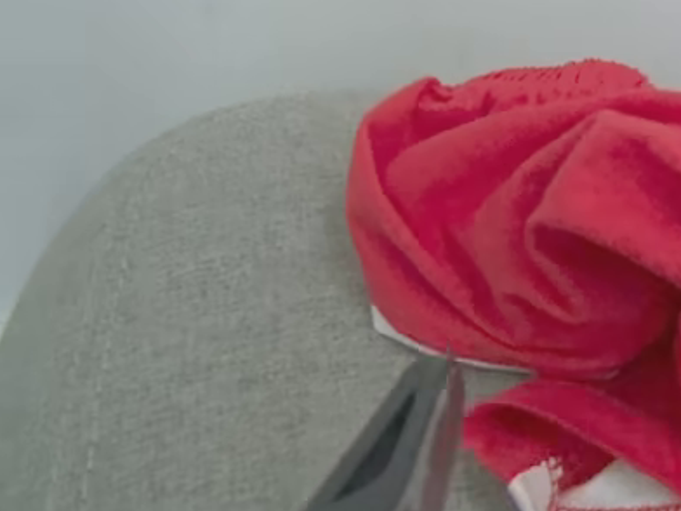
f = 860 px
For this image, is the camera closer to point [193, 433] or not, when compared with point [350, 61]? Yes.
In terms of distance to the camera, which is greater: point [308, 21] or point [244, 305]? Point [308, 21].
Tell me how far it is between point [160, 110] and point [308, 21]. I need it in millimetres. Approximately 83 millimetres.
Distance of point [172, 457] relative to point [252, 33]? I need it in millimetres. Approximately 252 millimetres.
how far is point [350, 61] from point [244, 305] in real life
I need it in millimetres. Approximately 222 millimetres.
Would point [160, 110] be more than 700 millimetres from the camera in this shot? No.
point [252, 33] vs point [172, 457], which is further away Point [252, 33].
